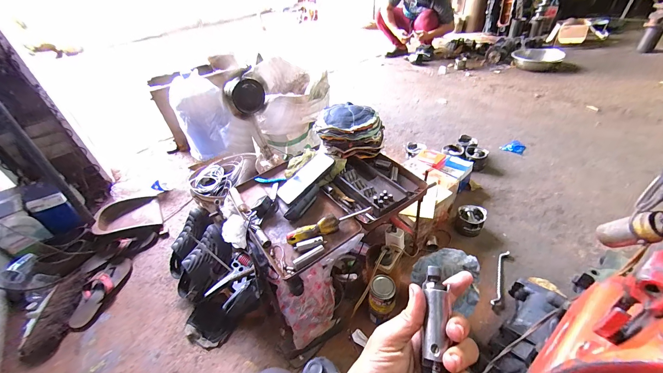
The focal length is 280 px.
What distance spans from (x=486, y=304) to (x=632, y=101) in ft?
5.86

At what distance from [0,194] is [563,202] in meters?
2.40

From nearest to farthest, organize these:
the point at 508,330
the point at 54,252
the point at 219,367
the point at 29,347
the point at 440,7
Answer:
the point at 508,330
the point at 219,367
the point at 29,347
the point at 54,252
the point at 440,7

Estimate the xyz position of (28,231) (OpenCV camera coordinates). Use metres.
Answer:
(-1.286, 0.192, 1.183)

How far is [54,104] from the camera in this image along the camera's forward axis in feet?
3.86

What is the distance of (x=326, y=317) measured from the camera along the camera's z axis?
0.75 m

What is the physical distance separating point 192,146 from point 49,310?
0.90 metres

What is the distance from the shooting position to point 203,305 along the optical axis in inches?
35.60

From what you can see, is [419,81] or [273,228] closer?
[273,228]

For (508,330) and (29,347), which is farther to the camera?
(29,347)

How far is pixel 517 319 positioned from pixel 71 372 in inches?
49.30

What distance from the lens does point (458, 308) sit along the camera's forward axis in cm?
66.1

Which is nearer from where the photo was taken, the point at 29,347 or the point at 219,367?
the point at 219,367

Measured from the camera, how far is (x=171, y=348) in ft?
2.71

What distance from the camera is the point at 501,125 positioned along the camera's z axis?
1569 mm

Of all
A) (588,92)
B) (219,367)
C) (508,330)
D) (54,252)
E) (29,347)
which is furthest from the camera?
(588,92)

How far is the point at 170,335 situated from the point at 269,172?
0.59 metres

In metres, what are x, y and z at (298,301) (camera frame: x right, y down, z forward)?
(-0.090, 0.316, 0.762)

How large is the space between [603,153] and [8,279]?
8.238ft

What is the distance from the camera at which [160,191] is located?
142.2 cm

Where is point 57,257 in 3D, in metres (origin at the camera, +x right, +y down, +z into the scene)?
(-1.101, 0.285, 1.118)

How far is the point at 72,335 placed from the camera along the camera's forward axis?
0.90 metres

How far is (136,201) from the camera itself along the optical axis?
1.37 metres
